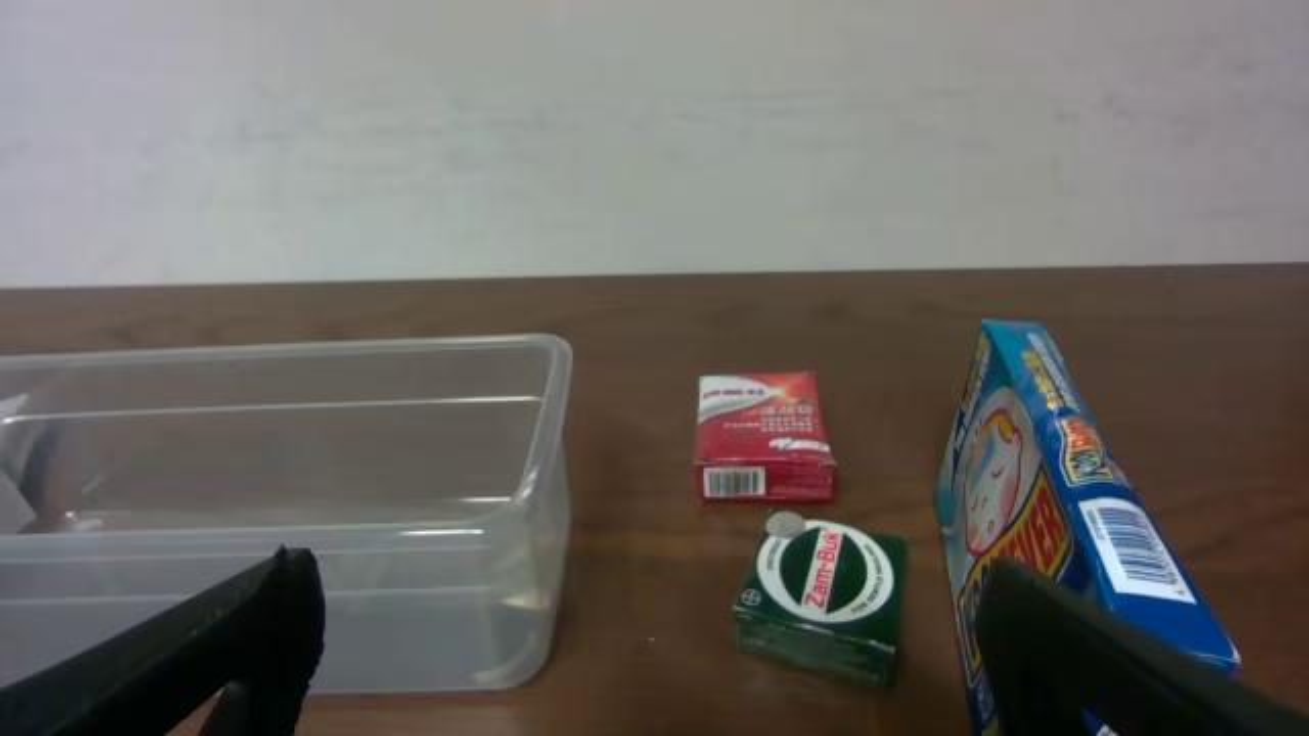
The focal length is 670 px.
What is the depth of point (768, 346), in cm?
49.0
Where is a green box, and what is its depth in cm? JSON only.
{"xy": [823, 593], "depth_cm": 26.5}
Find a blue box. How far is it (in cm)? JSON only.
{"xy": [1064, 522], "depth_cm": 19.9}
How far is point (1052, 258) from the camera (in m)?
0.572
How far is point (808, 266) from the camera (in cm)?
59.7
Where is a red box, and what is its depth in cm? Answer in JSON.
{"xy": [765, 436], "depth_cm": 34.2}
